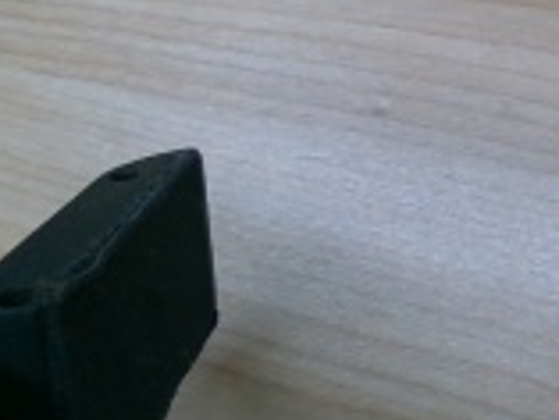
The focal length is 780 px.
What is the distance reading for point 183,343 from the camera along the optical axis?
91 millimetres

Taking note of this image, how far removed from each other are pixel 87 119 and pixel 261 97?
0.03 m

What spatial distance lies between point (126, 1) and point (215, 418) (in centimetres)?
7.6

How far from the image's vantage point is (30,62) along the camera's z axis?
0.14 m

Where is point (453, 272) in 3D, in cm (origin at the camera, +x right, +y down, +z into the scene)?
(2.5, 0.9, 11.0)

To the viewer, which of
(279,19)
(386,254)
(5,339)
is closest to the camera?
(5,339)

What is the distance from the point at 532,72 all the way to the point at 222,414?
7.0 centimetres

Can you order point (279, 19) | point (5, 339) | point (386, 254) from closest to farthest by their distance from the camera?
point (5, 339)
point (386, 254)
point (279, 19)

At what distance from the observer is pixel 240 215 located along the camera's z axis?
121mm

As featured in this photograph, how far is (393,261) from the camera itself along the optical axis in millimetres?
112

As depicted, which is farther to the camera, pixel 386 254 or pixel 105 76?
pixel 105 76

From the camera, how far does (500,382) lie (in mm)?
102

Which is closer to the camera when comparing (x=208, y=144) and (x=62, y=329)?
(x=62, y=329)

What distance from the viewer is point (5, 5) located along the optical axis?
0.15 m

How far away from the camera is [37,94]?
0.14 m

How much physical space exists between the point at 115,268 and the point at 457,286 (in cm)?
5.2

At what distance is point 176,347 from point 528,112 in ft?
0.22

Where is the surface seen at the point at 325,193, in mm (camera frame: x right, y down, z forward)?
(7, -2, 119)

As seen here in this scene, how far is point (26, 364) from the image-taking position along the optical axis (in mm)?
69

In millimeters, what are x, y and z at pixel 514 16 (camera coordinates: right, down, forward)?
(40, -33, 126)

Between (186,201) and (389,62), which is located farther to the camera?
(389,62)

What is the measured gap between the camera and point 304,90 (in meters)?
0.13

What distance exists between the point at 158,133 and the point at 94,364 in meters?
0.06
